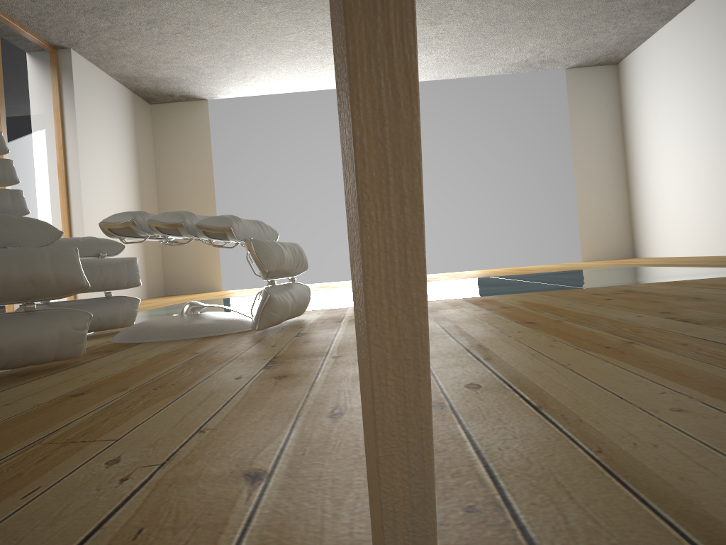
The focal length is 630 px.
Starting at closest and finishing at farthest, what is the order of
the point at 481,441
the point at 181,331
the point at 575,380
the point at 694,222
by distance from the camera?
the point at 481,441, the point at 575,380, the point at 181,331, the point at 694,222

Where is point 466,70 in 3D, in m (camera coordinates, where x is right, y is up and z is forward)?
(1.26, 2.23, 7.68)

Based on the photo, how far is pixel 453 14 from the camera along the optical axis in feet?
19.3

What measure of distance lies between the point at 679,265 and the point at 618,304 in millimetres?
2917

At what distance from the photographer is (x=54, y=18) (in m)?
5.26

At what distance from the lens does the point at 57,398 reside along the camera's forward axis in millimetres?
1115

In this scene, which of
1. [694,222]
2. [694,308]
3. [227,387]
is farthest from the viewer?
[694,222]

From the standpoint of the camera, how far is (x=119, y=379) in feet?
4.20

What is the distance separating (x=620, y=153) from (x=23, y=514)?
27.3 feet

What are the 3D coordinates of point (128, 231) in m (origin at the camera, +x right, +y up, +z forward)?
(-0.77, 0.07, 2.06)

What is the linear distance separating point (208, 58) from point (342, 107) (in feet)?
22.0

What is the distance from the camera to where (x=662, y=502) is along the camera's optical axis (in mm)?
464

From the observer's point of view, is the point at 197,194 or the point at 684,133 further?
the point at 197,194

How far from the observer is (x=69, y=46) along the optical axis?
19.3 feet

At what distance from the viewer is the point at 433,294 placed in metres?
3.43

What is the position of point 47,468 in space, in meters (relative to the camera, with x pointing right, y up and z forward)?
(-0.34, -0.23, 0.68)

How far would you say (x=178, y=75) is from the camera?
6.98 m

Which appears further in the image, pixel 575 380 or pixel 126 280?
pixel 126 280

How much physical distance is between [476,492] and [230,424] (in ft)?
1.32

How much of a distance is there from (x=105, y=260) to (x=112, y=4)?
3.47 metres

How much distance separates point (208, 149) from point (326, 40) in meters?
2.50

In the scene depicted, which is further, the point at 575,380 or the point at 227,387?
the point at 227,387

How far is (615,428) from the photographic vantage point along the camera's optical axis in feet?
2.16
